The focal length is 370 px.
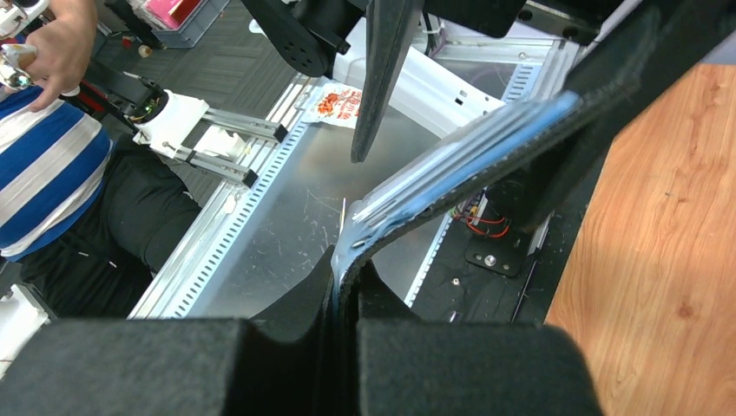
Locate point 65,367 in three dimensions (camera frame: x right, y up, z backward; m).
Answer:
(-0.025, -0.013, -0.031)

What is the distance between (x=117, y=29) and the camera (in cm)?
362.7

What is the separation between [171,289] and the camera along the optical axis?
0.662m

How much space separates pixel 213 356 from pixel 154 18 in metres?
3.669

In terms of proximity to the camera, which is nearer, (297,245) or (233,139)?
(297,245)

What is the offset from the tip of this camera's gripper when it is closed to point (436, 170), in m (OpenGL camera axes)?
(0.025, 0.029, 0.052)

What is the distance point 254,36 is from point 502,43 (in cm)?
251.0

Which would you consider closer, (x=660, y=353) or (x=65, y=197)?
(x=660, y=353)

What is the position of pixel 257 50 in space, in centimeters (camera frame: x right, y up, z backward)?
(-74.9, 108.5, -259.6)

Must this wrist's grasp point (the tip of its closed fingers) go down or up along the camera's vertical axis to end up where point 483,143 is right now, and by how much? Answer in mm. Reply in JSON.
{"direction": "up", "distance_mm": 35}

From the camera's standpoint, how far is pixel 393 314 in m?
0.081

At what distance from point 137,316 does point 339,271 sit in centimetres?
70.9

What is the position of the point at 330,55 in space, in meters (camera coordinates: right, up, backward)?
(-0.034, 0.148, -0.368)

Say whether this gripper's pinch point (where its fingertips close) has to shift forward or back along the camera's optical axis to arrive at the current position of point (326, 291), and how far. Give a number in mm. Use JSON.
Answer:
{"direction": "back", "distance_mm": 54}

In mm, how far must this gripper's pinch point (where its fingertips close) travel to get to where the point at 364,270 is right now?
38

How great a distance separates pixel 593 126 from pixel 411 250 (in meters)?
0.419

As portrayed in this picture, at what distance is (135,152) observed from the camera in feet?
3.000

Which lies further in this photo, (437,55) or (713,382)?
(437,55)

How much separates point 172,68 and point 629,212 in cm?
335.6

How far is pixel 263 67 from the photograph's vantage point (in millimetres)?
2460

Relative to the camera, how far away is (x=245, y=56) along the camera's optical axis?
103.53 inches

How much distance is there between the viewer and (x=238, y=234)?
665 mm

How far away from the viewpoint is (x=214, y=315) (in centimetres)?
59.8

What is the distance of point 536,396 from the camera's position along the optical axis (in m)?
0.029

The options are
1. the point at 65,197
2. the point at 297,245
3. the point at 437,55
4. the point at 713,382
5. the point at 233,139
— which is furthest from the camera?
the point at 65,197

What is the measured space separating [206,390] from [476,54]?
72.3 cm

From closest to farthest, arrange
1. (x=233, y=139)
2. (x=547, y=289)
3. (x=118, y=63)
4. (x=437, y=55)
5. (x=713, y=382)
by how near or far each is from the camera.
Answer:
(x=713, y=382), (x=547, y=289), (x=437, y=55), (x=233, y=139), (x=118, y=63)
